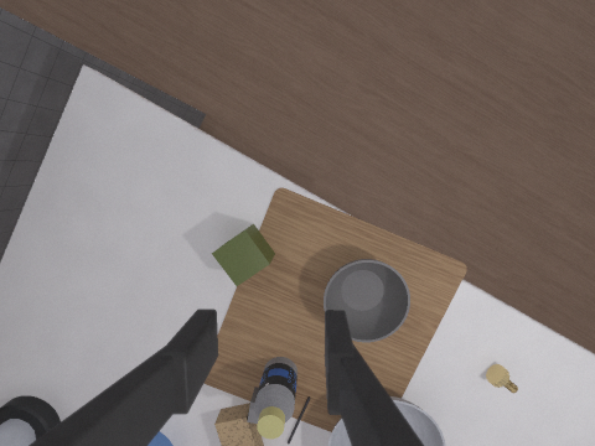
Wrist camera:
(1) Which is closest to the pincers, the driver bit or the bowl @ (x=368, y=299)?
Solution: bowl
(2) Give the distance from the end effector fingertips to the bolt. Answer in millimetres. Digits only.
Solution: 410
(3) How far is the bottle from the end effector fingertips, in millimetres? Digits only.
Solution: 272
(4) Suppose you drive the end effector forward by 400 mm. Would you still come up short of the cube @ (x=244, y=255)?
Solution: No
(5) Should you shift left or right to be lined up with the box @ (x=237, y=428)?
Solution: left
